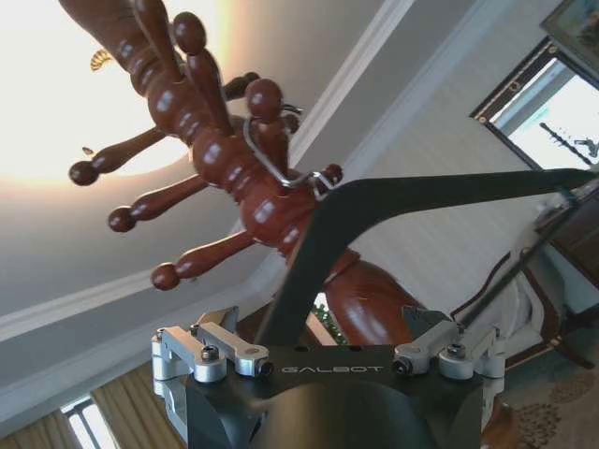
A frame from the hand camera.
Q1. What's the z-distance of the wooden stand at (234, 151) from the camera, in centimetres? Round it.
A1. 38 centimetres.

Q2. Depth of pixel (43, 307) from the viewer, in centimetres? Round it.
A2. 226 centimetres.

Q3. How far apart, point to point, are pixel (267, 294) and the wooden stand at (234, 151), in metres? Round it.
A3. 4.16 metres.

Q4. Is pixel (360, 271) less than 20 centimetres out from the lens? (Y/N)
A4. N.

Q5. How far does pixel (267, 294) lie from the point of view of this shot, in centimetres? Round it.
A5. 444 centimetres.

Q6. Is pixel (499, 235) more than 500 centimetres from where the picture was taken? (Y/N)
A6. N.

